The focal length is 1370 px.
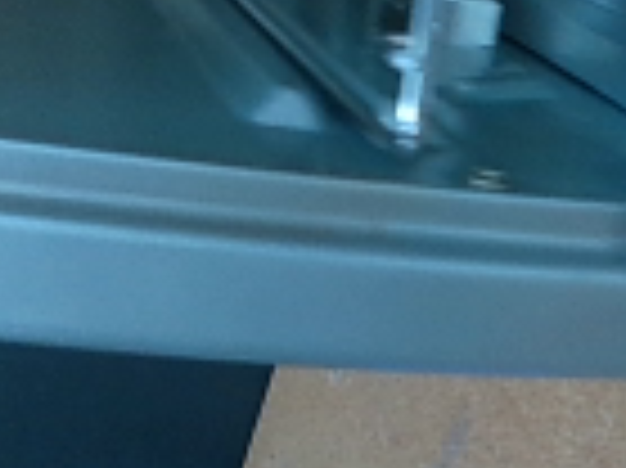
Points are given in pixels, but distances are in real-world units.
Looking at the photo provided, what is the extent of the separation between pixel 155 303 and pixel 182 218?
0.012m

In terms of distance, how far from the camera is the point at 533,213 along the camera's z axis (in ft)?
0.651

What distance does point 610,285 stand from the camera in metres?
0.198

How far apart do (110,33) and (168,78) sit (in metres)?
0.032

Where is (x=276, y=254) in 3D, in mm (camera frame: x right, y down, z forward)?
(-5, 3, 191)

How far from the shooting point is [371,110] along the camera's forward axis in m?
0.223

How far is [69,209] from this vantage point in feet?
0.622

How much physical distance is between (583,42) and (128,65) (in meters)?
0.094

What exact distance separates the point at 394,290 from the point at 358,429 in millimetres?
455

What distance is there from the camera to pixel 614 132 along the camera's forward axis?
0.241m

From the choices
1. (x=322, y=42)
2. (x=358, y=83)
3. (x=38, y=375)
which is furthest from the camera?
(x=38, y=375)

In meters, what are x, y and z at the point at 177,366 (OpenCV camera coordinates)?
(-0.075, 0.074, 0.788)

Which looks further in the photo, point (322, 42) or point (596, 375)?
point (322, 42)

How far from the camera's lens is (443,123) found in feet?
0.755

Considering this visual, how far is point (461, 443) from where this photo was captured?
51.8 centimetres

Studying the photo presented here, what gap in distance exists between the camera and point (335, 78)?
239mm

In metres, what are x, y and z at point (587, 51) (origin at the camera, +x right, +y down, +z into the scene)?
(0.056, -0.037, 0.276)

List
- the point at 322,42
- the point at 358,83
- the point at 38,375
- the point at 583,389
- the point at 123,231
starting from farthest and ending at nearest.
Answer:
the point at 38,375, the point at 583,389, the point at 322,42, the point at 358,83, the point at 123,231

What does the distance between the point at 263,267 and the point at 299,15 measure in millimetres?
115

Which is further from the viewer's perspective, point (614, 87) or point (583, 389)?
point (583, 389)

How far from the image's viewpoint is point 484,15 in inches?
11.78

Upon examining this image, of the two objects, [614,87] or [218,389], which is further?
[218,389]

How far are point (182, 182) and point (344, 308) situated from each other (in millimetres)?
28
